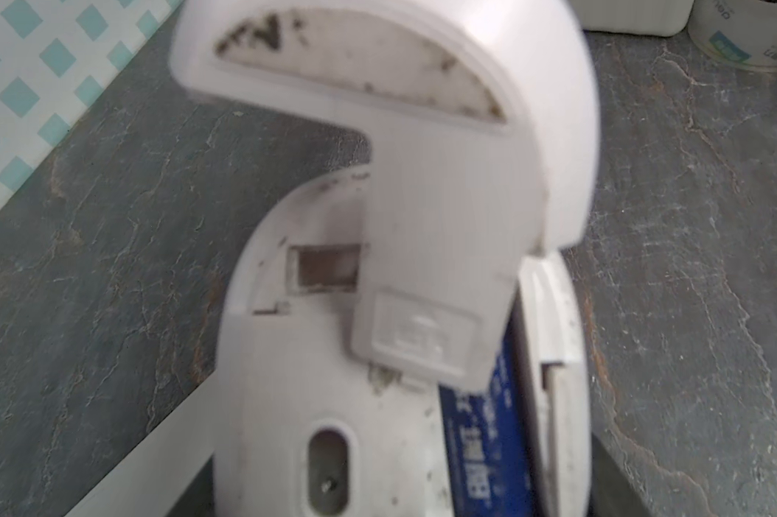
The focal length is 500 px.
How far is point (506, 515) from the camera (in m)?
0.067
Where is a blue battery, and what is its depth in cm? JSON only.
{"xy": [485, 431], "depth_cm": 6.9}
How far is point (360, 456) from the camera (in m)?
0.067
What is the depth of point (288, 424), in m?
0.067
